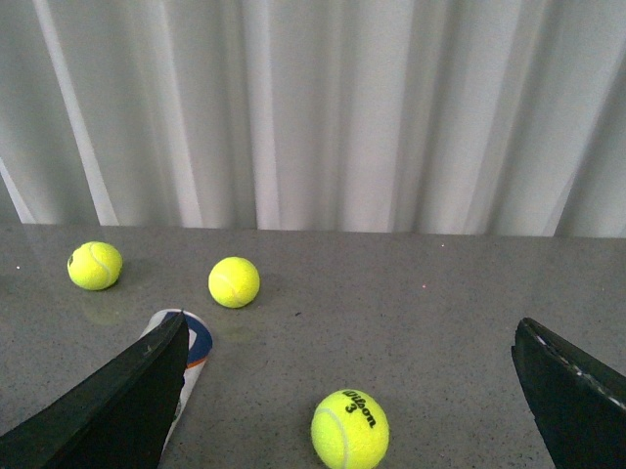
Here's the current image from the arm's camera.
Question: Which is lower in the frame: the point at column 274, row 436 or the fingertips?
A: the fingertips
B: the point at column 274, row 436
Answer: B

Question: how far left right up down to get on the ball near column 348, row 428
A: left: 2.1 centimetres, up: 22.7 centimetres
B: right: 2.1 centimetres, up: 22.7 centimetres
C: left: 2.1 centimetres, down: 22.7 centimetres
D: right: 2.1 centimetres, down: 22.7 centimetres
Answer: D

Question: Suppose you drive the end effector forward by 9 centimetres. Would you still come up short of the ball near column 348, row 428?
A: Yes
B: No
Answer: A

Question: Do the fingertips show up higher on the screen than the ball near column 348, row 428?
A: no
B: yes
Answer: B

